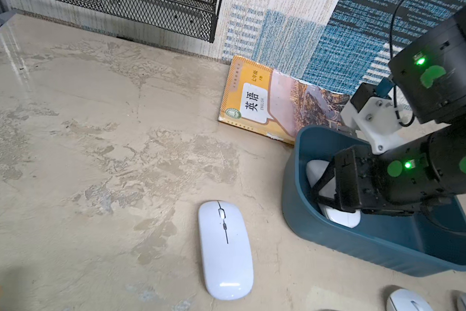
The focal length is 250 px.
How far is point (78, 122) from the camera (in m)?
0.35
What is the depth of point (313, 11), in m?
0.48
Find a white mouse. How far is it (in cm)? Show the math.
Position in the image: (221, 226)
Endpoints: (221, 201), (231, 299)
Apparent size = √((231 − 221)² + (299 − 201)²) = 99 px
Real size ≈ 10.5 cm
Depth = focal length × real size ÷ apparent size = 250 × 10.5 ÷ 99 = 26.5 cm
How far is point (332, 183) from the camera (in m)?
0.33
